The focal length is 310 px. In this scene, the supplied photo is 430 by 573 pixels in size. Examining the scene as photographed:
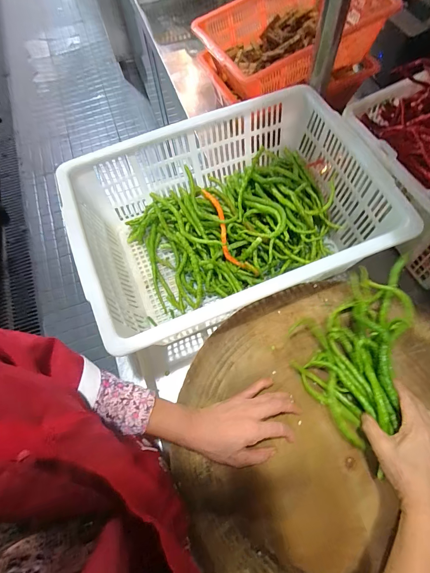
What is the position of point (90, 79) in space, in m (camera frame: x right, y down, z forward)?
(-0.899, -1.475, 2.352)

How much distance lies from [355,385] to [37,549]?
37.3 cm

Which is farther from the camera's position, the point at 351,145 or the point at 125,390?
the point at 351,145

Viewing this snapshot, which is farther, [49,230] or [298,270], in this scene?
[49,230]

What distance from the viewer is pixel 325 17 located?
1.701 ft

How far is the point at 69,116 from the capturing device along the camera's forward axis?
7.383 feet

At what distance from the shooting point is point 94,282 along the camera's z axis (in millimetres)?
436

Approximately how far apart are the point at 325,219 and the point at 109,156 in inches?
16.36

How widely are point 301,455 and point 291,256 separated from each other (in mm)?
332

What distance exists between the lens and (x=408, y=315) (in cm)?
41.0

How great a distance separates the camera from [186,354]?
0.55m

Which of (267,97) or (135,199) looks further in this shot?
(135,199)

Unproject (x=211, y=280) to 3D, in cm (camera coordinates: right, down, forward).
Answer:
(-0.5, -0.5, 57.4)

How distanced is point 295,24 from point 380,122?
0.36 metres

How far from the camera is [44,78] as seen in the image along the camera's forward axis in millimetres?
2315

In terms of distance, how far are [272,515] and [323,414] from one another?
0.14 m

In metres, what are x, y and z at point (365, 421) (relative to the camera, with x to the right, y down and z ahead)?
(0.193, 0.177, 0.379)

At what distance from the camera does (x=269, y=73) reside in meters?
0.62

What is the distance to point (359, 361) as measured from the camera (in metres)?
0.40

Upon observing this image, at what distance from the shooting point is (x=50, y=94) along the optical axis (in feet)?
7.35

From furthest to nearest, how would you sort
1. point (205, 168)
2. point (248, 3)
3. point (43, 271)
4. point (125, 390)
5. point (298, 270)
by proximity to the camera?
point (43, 271)
point (248, 3)
point (205, 168)
point (298, 270)
point (125, 390)

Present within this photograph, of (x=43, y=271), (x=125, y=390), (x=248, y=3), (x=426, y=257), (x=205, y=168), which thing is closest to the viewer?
(x=125, y=390)

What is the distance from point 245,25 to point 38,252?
1401 millimetres
